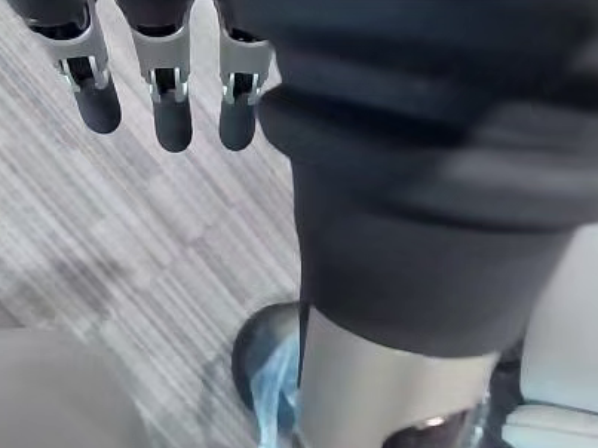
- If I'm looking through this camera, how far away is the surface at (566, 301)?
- about 72 centimetres
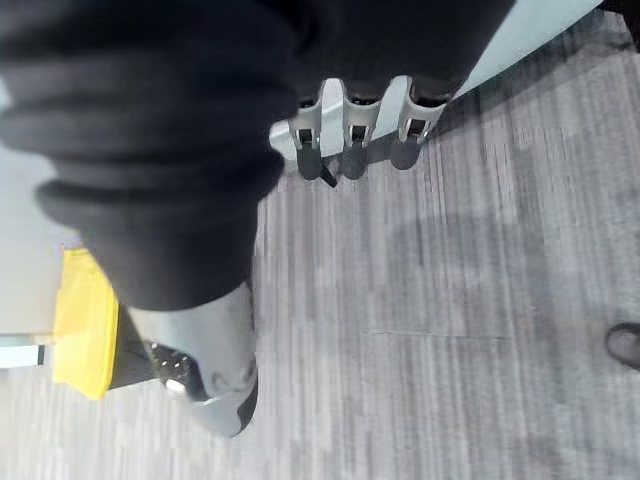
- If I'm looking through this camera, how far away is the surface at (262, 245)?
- about 99 centimetres
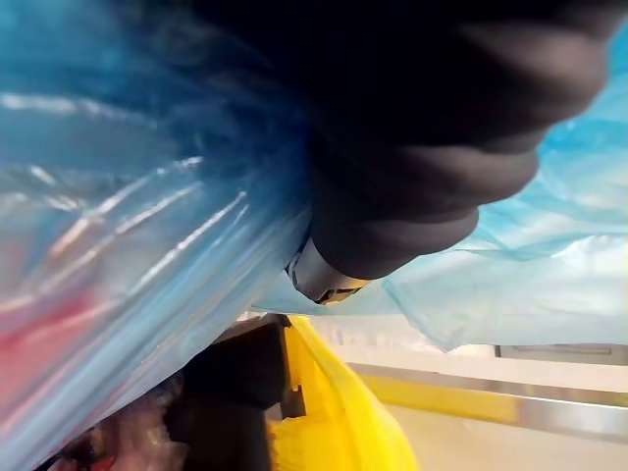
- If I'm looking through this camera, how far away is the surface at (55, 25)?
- about 9 centimetres
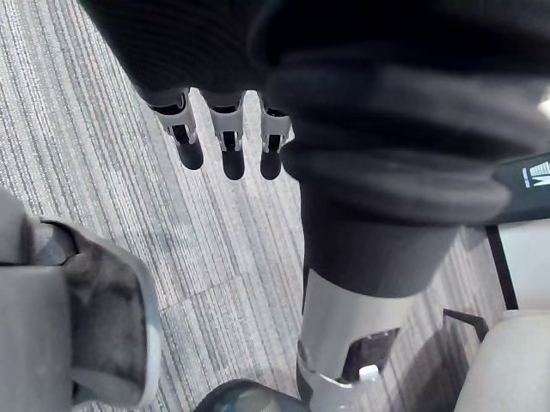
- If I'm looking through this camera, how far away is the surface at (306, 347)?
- about 8 centimetres
